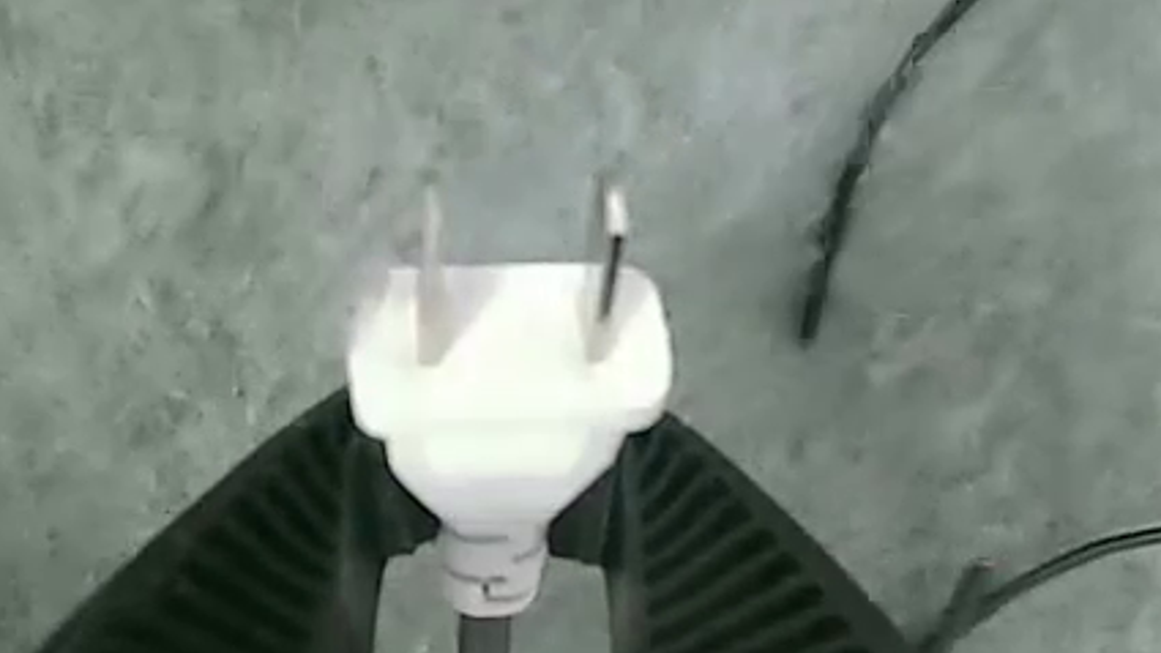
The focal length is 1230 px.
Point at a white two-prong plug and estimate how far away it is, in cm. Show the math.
Location: (504, 378)
Edge pixels: (354, 408), (665, 398)
Apparent size = √((665 − 354)² + (408 − 398)²) = 311 px
Physical size ≈ 2.8 cm
Distance from the camera = focal length × physical size / apparent size = 1230 × 2.8 / 311 = 11.1 cm
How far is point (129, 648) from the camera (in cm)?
8.5
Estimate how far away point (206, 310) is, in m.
0.242
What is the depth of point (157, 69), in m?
0.230
